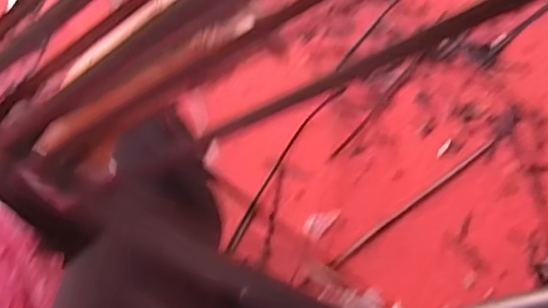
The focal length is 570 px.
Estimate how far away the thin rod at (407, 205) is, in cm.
97.6
